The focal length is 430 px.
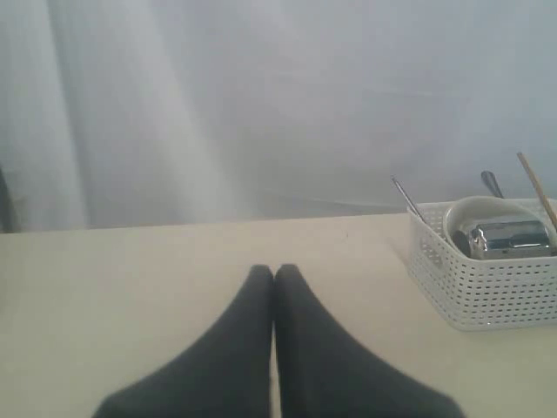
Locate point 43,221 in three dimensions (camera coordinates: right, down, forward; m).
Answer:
(-0.422, 0.057, 0.779)

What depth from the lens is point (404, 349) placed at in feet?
1.425

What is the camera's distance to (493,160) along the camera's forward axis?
0.924 m

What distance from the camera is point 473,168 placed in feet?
3.048

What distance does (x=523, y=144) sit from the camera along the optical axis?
2.996 ft

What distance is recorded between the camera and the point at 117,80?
2.320 ft

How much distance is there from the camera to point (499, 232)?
0.469 m

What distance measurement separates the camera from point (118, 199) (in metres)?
0.799

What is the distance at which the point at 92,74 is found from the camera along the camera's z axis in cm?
69.5

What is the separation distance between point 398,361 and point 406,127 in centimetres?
53.9

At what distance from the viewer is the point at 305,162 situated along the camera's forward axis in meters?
0.858

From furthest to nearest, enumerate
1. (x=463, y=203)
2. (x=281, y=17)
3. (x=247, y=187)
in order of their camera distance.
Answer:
1. (x=247, y=187)
2. (x=281, y=17)
3. (x=463, y=203)

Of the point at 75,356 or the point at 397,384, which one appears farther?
the point at 75,356

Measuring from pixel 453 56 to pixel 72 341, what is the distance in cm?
73.7

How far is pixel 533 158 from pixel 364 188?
0.375 meters

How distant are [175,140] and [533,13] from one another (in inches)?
26.22

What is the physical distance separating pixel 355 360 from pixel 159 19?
2.315 ft

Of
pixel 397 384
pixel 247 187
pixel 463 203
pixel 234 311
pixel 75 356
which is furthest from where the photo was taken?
pixel 247 187

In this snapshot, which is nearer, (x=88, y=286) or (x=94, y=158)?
(x=88, y=286)

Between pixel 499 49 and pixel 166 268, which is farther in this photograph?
pixel 499 49

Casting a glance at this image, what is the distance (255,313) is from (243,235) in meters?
0.594

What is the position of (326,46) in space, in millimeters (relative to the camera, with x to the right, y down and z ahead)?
(85, -248, 744)

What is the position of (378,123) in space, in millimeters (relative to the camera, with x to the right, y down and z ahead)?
(196, -130, 836)
